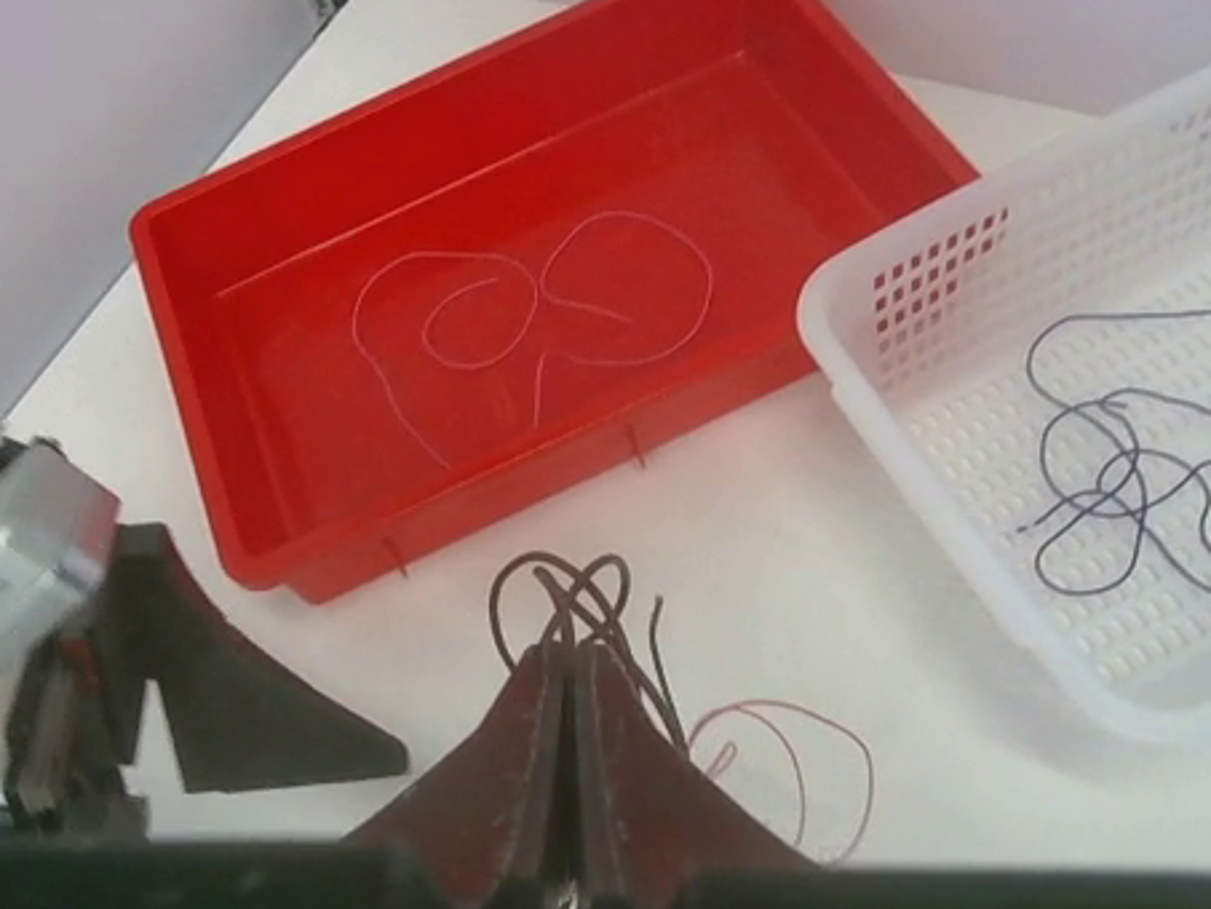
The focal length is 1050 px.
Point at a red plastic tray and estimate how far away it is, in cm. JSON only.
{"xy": [482, 287], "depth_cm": 67.4}
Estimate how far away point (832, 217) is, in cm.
65.5
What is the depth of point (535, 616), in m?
0.569
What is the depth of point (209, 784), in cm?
36.5
